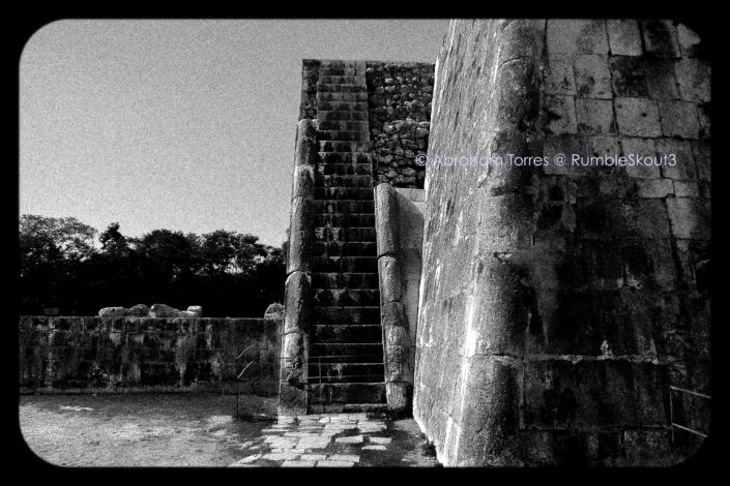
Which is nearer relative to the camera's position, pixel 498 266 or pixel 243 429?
pixel 498 266

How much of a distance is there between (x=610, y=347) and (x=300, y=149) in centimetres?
739

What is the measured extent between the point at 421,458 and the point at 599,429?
162 cm

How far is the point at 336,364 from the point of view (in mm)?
6668

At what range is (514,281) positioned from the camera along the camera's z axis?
3117 mm

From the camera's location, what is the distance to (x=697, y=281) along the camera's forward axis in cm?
324

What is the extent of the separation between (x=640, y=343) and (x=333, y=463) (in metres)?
2.43

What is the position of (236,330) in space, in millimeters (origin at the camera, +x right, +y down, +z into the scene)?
(-2700, 1840, 10289)

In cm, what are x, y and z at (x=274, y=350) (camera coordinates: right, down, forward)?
(-193, 229, 1046)

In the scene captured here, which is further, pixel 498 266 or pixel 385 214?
pixel 385 214

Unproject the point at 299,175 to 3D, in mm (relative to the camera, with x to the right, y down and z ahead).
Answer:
(-1189, -1237, 8922)

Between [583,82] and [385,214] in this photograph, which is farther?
[385,214]

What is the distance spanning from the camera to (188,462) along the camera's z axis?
4656 millimetres

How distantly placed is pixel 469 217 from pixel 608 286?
1.20 metres

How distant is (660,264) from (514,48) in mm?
1808

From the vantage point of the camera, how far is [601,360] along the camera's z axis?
3035 millimetres

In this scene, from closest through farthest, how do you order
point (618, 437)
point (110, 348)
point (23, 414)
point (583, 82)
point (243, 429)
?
point (618, 437)
point (583, 82)
point (243, 429)
point (23, 414)
point (110, 348)

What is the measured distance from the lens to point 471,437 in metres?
2.95

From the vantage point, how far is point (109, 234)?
3412cm

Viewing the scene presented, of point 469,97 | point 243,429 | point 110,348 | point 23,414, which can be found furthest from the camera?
point 110,348

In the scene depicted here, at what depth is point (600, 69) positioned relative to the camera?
3514mm

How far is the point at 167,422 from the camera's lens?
7.04 m

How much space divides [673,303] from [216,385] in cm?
885
